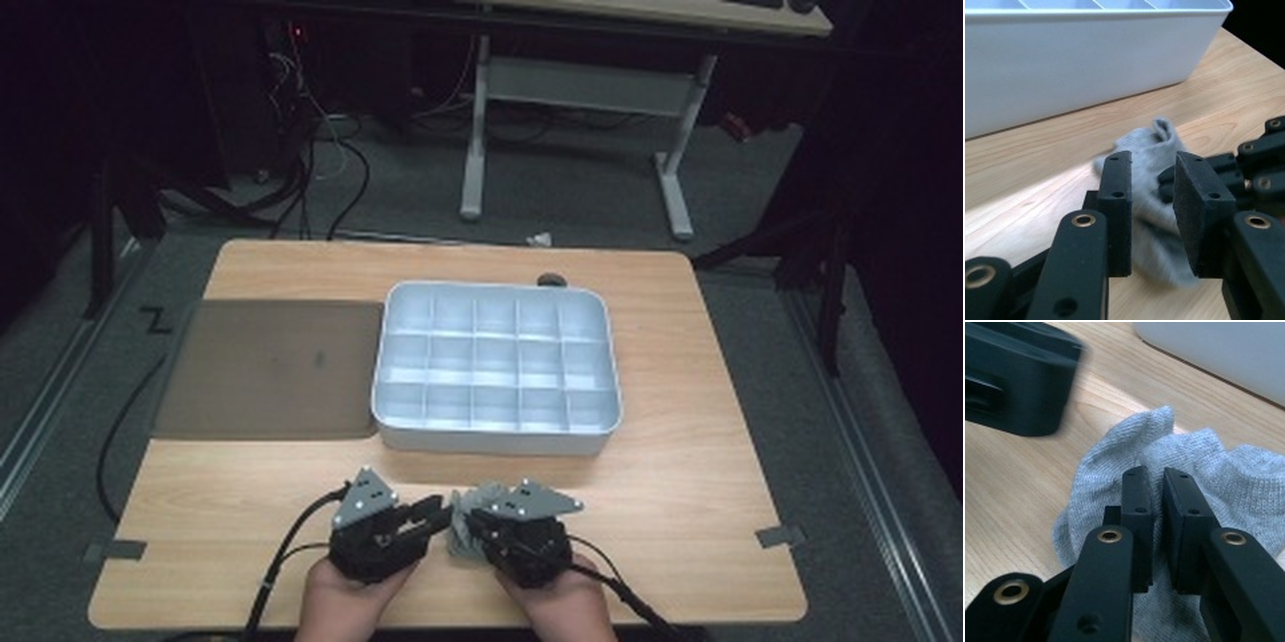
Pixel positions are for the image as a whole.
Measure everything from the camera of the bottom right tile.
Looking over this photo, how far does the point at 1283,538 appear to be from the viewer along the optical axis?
0.10m

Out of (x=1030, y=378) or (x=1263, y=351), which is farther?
(x=1263, y=351)

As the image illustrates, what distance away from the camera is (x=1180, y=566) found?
76 millimetres

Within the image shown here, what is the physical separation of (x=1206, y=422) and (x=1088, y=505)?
93mm

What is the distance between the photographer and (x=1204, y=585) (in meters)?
0.07

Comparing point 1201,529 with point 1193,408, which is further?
point 1193,408

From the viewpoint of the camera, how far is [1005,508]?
145 mm

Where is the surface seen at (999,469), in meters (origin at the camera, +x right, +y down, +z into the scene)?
(-0.068, -0.007, 0.158)

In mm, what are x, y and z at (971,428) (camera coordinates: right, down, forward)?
(-94, -33, 178)

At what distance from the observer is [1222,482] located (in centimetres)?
9.4

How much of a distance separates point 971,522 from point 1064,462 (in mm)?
54

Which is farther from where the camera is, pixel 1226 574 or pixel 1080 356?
pixel 1080 356

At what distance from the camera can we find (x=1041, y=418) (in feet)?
0.27

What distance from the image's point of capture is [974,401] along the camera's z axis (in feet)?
0.26

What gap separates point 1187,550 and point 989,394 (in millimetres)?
66

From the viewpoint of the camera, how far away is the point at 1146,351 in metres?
0.20

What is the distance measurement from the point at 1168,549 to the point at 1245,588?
35 mm
